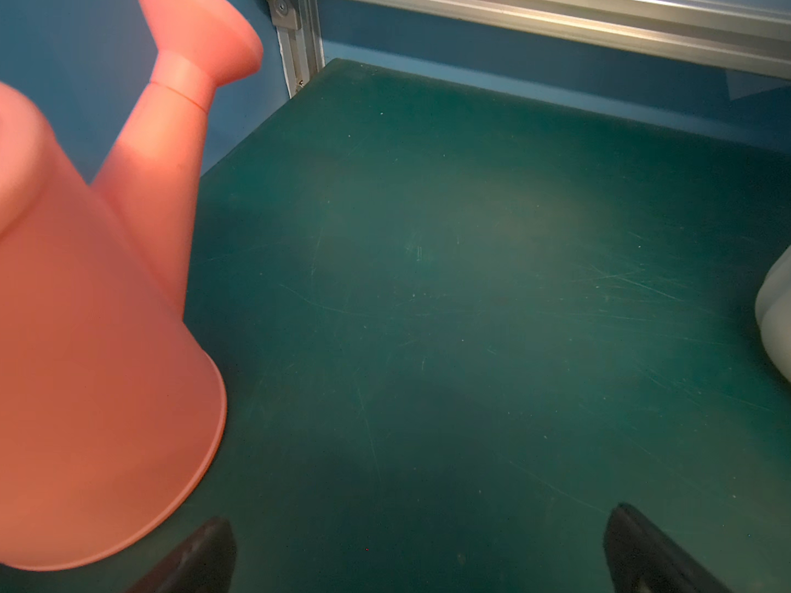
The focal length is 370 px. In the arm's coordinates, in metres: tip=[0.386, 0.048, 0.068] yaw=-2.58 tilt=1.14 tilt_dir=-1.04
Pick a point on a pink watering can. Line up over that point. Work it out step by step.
Pink watering can: pixel (39, 326)
Where the gripper would land: (400, 566)
Gap right in the picture ≈ -0.082 m
Gap up in the picture ≈ 0.030 m
Picture right, in the arm's axes = (cos(yaw), sin(yaw)) = (cos(-2.58), sin(-2.58)) = (-0.846, -0.533)
Picture up, in the arm's axes = (-sin(yaw), cos(yaw)) = (0.533, -0.846)
Move = gap right × picture right + gap up × picture up = -0.082 × (-0.846, -0.533) + 0.030 × (0.533, -0.846) = (0.085, 0.018) m
Goal = tip + move = (0.386, 0.048) + (0.085, 0.018) = (0.471, 0.066) m
Length of the move = √(0.085² + 0.018²) = 0.087 m
Lined up already (within 0.02 m)? 0.087 ≥ 0.02, so no
